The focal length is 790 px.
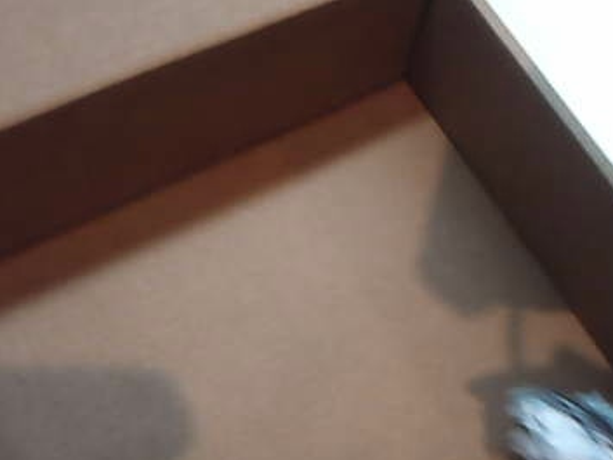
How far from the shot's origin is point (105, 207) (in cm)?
27.2

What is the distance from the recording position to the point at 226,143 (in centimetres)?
28.0

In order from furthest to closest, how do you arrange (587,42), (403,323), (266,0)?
(587,42)
(403,323)
(266,0)

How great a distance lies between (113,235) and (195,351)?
0.160ft

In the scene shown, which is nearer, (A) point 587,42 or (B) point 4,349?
(B) point 4,349

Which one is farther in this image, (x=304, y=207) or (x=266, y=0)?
(x=304, y=207)

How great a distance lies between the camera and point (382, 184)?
284 millimetres

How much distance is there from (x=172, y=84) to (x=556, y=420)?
0.153 meters

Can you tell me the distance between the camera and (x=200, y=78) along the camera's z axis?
0.243m

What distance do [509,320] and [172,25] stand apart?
0.476 feet

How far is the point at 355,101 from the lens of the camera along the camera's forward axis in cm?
29.7

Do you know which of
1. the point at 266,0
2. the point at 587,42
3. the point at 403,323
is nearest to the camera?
the point at 266,0

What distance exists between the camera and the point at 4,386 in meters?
0.247

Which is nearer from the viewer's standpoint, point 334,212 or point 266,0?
point 266,0

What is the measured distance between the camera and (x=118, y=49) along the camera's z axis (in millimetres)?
228

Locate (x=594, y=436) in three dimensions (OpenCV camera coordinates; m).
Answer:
(0.085, 0.061, 0.226)

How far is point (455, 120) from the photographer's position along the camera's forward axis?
0.929 feet

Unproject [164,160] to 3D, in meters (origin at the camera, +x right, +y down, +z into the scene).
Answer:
(-0.047, -0.023, 0.268)

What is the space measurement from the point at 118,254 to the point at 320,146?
0.080 m

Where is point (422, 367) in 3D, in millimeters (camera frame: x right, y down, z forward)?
(39, 46, 258)

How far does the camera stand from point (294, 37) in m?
0.249

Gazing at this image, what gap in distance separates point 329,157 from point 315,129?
0.040 feet

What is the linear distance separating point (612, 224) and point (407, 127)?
9.2 centimetres
